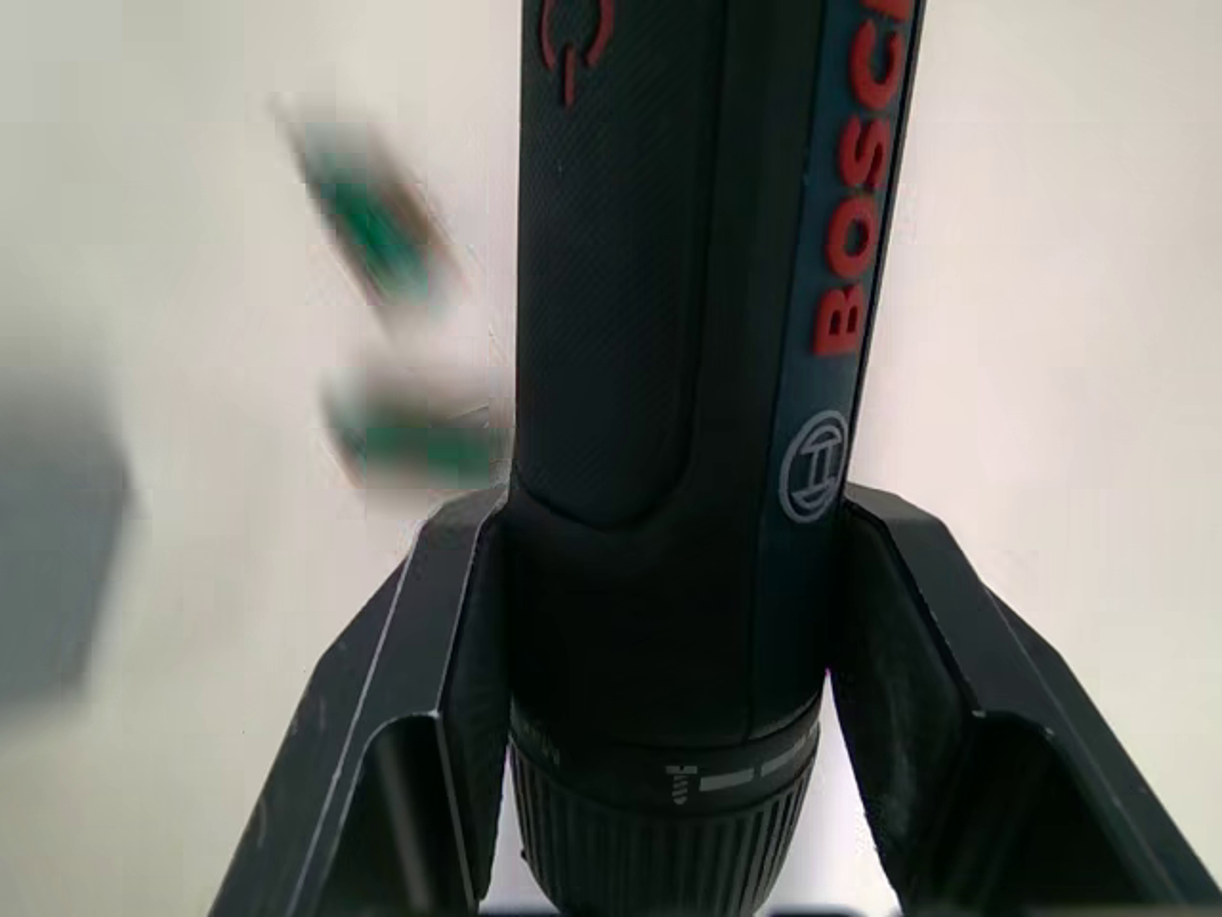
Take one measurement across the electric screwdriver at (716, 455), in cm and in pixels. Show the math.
Actual span ≈ 3.4 cm
Edge pixels: (517, 448), (849, 460)
Apparent span = √((849 − 517)² + (460 − 448)²) = 332 px
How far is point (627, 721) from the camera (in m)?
0.077
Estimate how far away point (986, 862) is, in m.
0.062
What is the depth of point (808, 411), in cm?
6.6
